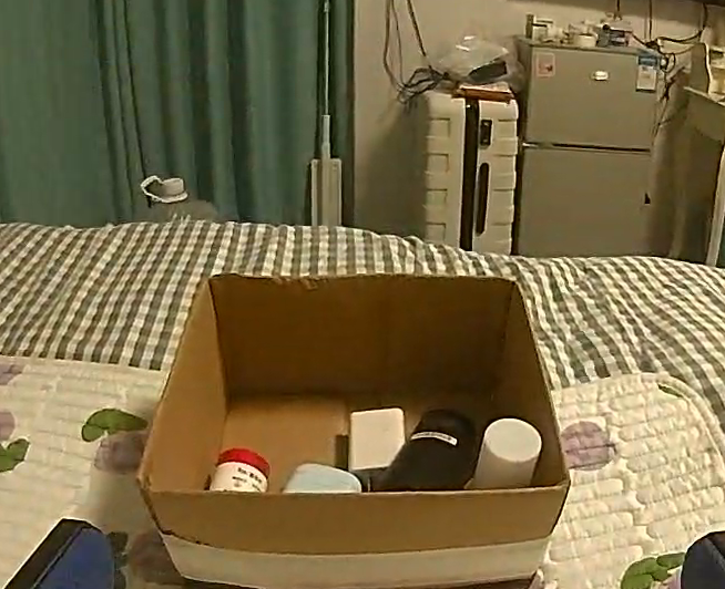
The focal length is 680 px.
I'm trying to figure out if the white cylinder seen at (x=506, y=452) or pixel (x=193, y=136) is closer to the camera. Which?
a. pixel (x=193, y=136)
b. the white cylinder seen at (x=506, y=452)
b
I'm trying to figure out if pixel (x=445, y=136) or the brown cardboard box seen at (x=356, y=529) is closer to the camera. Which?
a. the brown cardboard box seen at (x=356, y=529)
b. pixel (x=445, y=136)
a
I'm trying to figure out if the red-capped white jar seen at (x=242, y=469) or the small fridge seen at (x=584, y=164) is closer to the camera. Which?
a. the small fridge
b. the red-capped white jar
b
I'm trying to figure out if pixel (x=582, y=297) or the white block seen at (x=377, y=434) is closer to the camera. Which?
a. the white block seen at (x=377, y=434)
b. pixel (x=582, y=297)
a
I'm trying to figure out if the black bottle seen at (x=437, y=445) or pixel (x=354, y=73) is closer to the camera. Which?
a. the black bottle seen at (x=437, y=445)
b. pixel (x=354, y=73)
a
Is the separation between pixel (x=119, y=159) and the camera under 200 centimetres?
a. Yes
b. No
b
